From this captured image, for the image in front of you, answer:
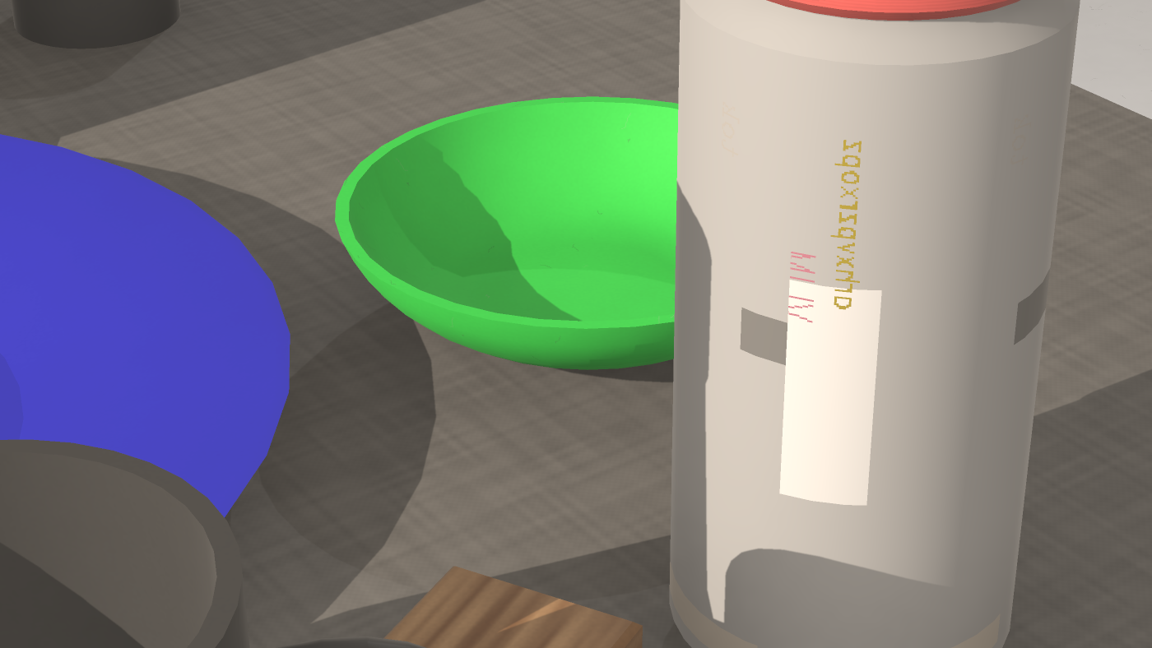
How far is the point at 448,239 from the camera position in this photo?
1.729ft

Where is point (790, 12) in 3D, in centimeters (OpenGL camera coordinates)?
(3.1, 4.5, -33.0)

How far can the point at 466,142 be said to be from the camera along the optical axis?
1.774ft

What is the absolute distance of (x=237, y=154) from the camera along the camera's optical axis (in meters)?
0.584

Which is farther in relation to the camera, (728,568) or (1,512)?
(728,568)

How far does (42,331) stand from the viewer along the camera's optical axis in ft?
1.614

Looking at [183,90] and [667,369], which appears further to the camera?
[183,90]

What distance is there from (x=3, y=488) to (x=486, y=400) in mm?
196

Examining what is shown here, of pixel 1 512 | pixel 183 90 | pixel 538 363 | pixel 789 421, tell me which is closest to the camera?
pixel 1 512

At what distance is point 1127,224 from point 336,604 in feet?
0.760

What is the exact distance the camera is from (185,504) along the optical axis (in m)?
0.278

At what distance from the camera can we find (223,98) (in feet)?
2.016

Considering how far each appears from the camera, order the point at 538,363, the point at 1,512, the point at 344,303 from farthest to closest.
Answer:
1. the point at 344,303
2. the point at 538,363
3. the point at 1,512

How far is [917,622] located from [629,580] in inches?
2.66

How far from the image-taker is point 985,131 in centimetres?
33.2

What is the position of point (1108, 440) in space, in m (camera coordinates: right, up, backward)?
(0.109, -0.024, -0.465)

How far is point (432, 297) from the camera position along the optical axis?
0.465 meters

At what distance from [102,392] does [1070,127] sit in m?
0.269

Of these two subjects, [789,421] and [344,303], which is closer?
[789,421]

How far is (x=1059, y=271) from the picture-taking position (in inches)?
20.75

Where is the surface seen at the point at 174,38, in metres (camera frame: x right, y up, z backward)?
(-0.115, 0.082, -0.651)

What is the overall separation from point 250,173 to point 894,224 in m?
0.272

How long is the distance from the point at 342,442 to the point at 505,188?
3.93 inches
